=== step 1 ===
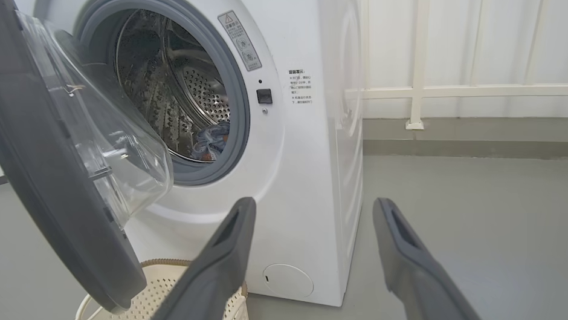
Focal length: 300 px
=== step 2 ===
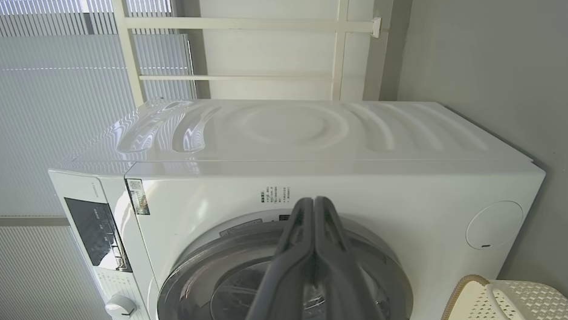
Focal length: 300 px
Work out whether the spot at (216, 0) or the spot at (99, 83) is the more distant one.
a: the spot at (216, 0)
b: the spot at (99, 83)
b
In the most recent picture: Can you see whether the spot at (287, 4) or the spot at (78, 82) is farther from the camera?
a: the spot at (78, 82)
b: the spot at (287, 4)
a
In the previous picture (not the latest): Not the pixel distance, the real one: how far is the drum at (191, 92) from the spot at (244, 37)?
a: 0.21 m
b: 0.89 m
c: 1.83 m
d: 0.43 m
d
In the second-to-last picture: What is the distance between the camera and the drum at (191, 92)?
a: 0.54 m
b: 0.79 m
b
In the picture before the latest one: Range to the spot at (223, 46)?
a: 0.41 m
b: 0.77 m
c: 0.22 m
a
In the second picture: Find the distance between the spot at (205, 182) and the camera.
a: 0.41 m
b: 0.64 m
a
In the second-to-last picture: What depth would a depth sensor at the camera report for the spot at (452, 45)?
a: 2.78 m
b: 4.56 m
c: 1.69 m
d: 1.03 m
d
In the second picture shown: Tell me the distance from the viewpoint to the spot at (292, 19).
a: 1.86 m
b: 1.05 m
b
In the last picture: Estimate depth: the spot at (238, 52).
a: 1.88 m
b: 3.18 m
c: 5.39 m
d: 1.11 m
d
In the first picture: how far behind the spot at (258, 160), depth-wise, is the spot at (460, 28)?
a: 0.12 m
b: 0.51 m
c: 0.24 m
b
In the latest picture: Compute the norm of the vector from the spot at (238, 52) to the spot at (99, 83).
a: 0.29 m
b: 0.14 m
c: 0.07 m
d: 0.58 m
d
